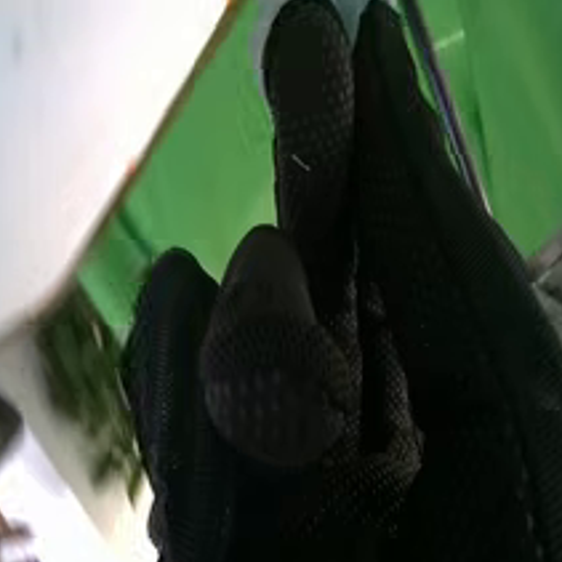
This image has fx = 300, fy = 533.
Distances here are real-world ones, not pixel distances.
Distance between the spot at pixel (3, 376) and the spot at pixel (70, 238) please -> 279.5 centimeters
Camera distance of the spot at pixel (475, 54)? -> 106.3 centimeters
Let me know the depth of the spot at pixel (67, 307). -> 254.7 centimeters
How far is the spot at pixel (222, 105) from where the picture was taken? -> 118.9 centimeters
